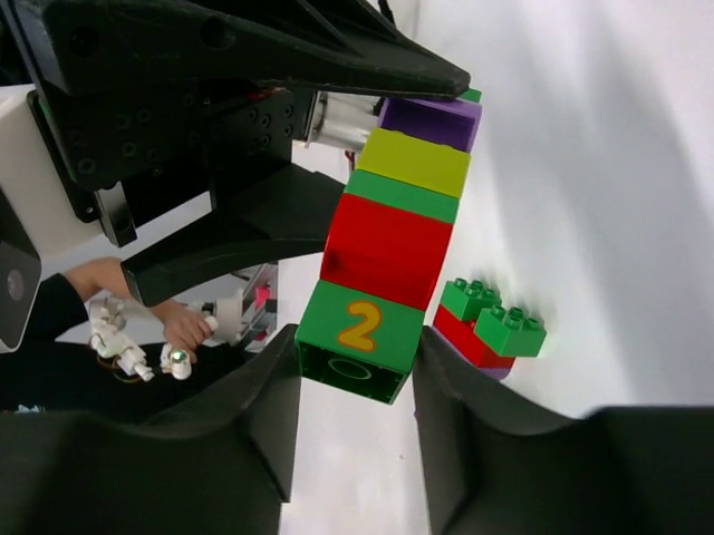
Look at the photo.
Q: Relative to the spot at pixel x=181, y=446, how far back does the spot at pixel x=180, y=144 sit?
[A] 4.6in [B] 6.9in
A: A
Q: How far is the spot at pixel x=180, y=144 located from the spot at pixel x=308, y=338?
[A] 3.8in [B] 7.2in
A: A
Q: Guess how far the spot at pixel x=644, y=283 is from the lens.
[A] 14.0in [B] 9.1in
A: B
